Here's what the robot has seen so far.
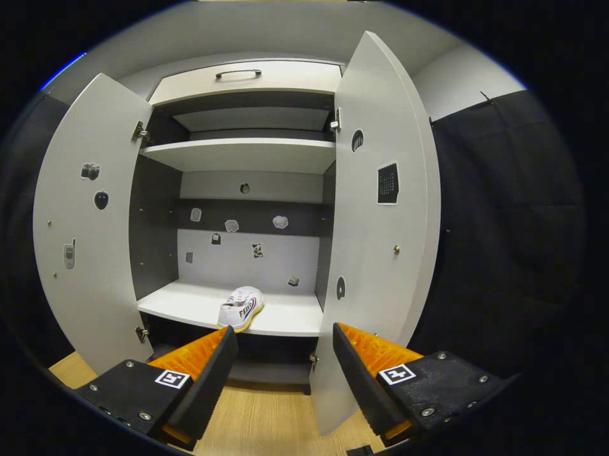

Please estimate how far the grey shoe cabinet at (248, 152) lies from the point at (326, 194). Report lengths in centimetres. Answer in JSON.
{"value_cm": 25.6}
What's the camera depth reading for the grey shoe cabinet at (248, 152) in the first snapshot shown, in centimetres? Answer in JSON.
{"value_cm": 43.5}
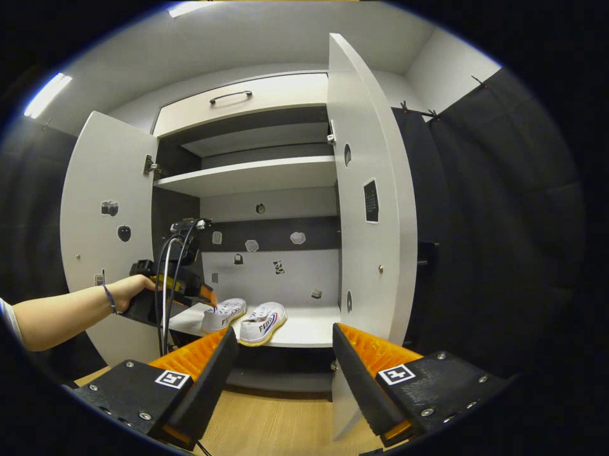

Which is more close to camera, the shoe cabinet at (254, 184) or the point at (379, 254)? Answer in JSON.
{"value": "point at (379, 254)"}
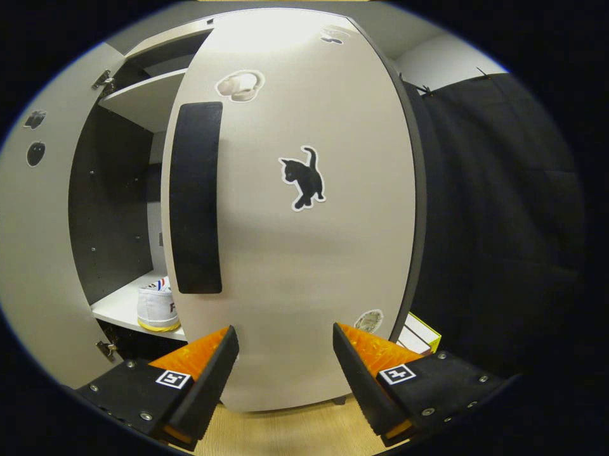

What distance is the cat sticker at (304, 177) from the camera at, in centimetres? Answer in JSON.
{"value_cm": 15.7}
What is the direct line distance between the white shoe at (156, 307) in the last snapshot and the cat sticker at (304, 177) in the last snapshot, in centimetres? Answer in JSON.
{"value_cm": 24.3}
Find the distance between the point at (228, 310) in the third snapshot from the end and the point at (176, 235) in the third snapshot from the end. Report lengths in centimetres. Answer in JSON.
{"value_cm": 42.3}
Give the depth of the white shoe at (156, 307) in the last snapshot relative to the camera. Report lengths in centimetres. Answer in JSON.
{"value_cm": 18.2}
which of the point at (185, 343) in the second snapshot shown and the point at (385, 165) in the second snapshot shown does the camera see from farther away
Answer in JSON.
{"value": "point at (185, 343) in the second snapshot shown"}
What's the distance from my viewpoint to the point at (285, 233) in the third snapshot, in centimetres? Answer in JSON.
{"value_cm": 15.8}
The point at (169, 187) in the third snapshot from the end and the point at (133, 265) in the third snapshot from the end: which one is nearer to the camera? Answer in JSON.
{"value": "point at (133, 265) in the third snapshot from the end"}
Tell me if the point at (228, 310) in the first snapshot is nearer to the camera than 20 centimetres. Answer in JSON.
{"value": false}
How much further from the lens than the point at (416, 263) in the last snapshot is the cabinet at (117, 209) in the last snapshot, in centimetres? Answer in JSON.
{"value_cm": 8.3}
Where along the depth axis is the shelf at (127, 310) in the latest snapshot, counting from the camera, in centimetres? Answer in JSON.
{"value_cm": 20.7}
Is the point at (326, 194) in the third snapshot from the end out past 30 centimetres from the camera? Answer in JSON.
{"value": true}
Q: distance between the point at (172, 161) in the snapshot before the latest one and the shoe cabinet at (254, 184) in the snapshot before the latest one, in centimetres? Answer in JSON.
{"value_cm": 28.2}
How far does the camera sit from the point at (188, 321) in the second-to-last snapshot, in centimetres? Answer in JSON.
{"value_cm": 44.4}
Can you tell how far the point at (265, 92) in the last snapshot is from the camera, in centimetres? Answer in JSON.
{"value_cm": 13.8}
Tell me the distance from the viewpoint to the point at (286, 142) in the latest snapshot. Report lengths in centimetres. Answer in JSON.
{"value_cm": 14.9}
